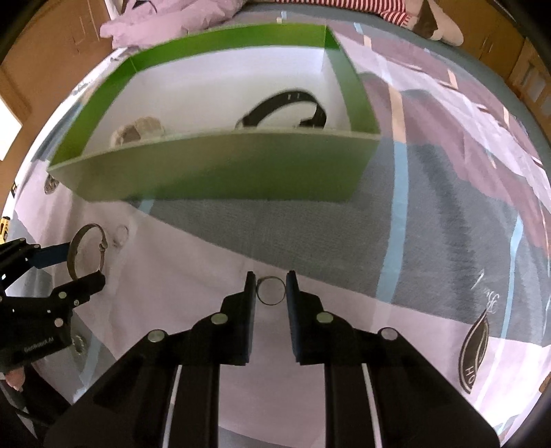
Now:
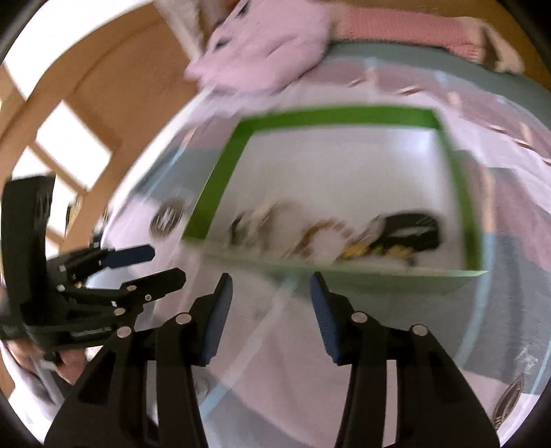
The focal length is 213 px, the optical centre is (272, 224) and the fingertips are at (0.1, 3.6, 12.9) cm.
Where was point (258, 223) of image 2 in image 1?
[119, 137]
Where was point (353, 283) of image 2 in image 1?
[211, 169]
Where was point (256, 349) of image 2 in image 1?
[114, 292]
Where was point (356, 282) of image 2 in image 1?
[216, 163]
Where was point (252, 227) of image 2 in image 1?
[113, 138]
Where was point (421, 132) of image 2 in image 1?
[315, 51]
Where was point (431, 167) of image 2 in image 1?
[325, 82]
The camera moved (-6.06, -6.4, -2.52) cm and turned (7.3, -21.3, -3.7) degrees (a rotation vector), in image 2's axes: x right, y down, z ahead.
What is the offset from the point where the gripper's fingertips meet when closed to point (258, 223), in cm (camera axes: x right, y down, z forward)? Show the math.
Match in image 1: (119, 137)
Lens distortion: too large to triangulate
Estimated depth: about 22.8 cm
Right of the camera = (x - centre x) * depth / focal length = (258 - 272) * 22.8 / 213 = -1.5 cm
Down from the camera = (y - centre y) * depth / focal length = (223 - 224) * 22.8 / 213 = -0.1 cm
From the fingertips = (right, down, depth) - fingertips = (-1.5, -0.1, 22.8) - (0.1, 3.6, 12.9) = (-1.6, -3.7, 9.9) cm
Between the fingers? no
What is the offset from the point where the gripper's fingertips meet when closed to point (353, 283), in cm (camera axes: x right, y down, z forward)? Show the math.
Match in image 1: (211, 169)
Lens distortion: too large to triangulate
Estimated depth: about 17.0 cm
Right of the camera: about 7.0 cm
Down from the camera: about 5.1 cm
From the fingertips = (right, down, depth) - fingertips = (7.0, 5.1, 17.0) - (0.1, 3.6, 12.9) = (6.9, 1.5, 4.1) cm
Between the fingers? no
